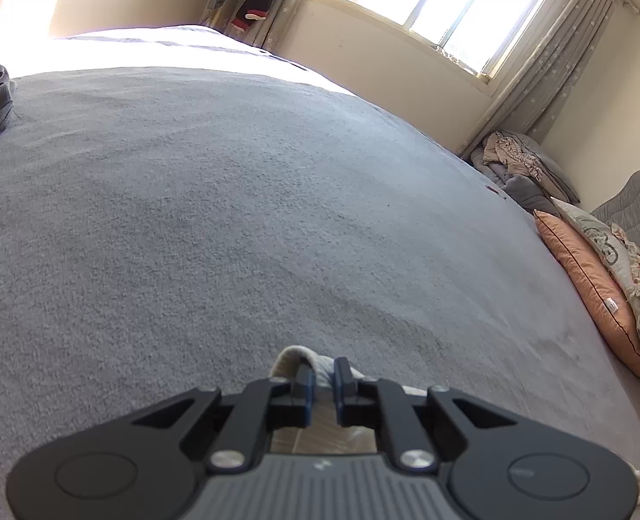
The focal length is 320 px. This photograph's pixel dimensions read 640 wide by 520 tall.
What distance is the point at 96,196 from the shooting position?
19.4 cm

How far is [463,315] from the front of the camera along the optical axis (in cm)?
29.8

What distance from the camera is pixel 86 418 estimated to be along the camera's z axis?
0.100 metres

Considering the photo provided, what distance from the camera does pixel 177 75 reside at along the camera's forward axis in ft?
1.634

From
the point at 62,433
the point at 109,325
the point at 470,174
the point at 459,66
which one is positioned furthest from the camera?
the point at 459,66

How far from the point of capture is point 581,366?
0.379 m

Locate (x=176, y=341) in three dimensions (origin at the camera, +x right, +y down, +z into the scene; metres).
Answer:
(-0.074, 0.041, 0.151)

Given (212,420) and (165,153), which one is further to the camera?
(165,153)

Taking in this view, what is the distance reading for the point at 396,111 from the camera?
2047 mm

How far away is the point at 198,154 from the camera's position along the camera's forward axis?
29.8 centimetres

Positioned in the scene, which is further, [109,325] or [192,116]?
[192,116]

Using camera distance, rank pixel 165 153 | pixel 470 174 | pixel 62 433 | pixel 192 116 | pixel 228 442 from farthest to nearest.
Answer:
pixel 470 174
pixel 192 116
pixel 165 153
pixel 62 433
pixel 228 442

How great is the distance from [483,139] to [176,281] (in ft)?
7.535

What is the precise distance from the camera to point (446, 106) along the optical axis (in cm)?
195.4

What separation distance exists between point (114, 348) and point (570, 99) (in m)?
2.753

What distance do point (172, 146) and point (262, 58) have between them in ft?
2.986

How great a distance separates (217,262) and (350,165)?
315 millimetres

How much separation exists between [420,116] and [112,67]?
6.667 feet

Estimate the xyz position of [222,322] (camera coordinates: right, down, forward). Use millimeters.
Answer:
(-55, 34, 174)

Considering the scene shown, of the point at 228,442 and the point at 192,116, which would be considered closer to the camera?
the point at 228,442

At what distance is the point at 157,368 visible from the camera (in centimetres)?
13.5

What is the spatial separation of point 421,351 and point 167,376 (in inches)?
6.96

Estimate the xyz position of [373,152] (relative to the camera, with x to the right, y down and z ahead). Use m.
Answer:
(0.102, -0.208, 0.594)
